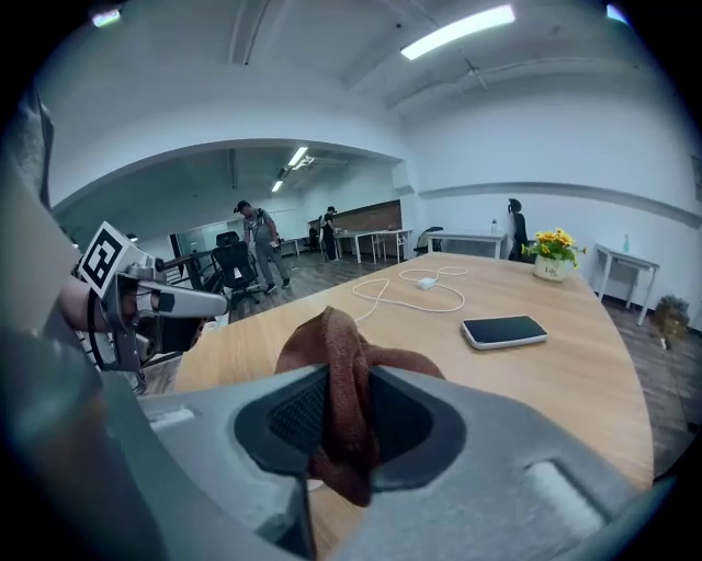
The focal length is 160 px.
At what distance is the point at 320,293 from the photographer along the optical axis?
0.55 meters

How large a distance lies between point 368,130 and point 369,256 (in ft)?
10.10

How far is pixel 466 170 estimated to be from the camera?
80.46 inches

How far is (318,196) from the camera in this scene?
5.64 metres

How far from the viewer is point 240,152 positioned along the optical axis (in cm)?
301.7

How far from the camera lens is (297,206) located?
6109 mm

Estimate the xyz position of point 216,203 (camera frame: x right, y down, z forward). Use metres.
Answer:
(-4.846, -2.801, 4.544)

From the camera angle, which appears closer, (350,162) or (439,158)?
(439,158)

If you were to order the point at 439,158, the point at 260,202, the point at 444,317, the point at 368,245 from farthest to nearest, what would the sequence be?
1. the point at 260,202
2. the point at 368,245
3. the point at 439,158
4. the point at 444,317

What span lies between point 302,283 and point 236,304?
1264 millimetres

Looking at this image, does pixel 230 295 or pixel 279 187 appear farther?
pixel 279 187

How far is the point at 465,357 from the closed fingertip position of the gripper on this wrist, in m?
0.22

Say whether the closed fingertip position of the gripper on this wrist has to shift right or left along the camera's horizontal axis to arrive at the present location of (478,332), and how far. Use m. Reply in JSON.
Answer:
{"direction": "right", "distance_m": 0.223}

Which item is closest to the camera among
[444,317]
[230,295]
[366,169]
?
[444,317]

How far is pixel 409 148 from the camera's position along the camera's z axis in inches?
101.60

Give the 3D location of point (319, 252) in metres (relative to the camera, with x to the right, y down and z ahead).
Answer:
(-1.410, -1.235, 6.733)

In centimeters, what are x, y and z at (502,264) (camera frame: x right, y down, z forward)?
(67.0, -8.0, 59.5)

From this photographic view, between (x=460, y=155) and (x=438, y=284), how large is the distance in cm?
294.0

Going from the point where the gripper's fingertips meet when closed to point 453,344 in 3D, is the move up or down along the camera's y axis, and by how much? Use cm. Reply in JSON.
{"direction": "down", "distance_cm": 5.3}

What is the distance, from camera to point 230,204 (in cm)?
484.4

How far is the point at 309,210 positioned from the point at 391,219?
3.67 meters

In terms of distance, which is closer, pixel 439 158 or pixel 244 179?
pixel 439 158

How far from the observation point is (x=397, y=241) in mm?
3089

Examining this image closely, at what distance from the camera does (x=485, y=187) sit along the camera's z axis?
199.7 cm

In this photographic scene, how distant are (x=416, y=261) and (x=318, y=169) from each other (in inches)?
231.16

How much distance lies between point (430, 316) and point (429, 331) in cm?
5.6

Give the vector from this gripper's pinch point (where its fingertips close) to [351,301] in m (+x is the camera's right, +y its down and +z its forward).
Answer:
(0.001, 0.002, 0.351)
